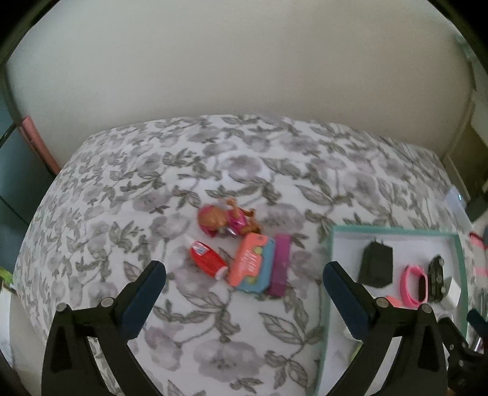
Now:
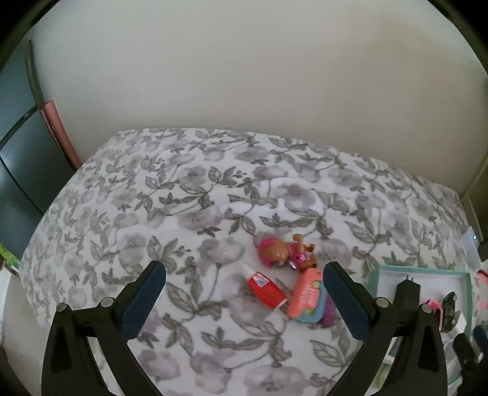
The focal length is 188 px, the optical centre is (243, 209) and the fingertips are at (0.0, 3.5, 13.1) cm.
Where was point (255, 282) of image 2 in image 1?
[194, 251]
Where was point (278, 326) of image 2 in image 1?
[223, 296]
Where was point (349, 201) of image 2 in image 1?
[299, 164]
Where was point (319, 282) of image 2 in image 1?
[262, 247]
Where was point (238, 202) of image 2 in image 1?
[184, 179]
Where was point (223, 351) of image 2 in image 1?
[173, 324]
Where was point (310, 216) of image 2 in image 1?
[256, 183]
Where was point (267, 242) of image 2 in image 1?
[204, 211]
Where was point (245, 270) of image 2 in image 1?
[188, 240]
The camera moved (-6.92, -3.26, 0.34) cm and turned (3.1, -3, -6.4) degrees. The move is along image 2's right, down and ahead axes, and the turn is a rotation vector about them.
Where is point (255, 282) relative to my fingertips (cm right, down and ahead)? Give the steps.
In image 1: (194, 251)
Lens distortion: small
Corrected for the turn = (194, 251) rotated by (-3.1, 3, 6.4) degrees = (199, 256)
Parallax in x = 199 − 255 = -56 px
Pixels from centre = 199 − 243 = -44 px
Depth = (focal length × move right − pixels from centre × move ahead) / parallax = (188 × (-6.92) − (-44) × 0.34) / (-56) = (-1300.96 − (-14.96)) / (-56) = -1286 / (-56) = 23.0 cm
Right of the camera ≈ 1.5 cm
Down from the camera ≈ 9.4 cm
From the fingertips = (right, down, depth) − fingertips = (1.5, 9.4, 23.0) − (0.0, 3.5, 13.1) = (1.5, 5.9, 9.9) cm
Would closing now pinch that exact spot? no
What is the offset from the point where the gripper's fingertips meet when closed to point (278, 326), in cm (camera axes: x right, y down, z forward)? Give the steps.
In image 1: (223, 296)
Lens distortion: too large to triangulate
Estimated depth ≈ 19.9 cm
Right of the camera ≈ 4.4 cm
Down from the camera ≈ 14.6 cm
From the fingertips = (right, down, depth) − fingertips = (4.4, 14.6, 19.9) − (0.0, 3.5, 13.1) = (4.4, 11.1, 6.8) cm
Would closing now pinch that exact spot? no
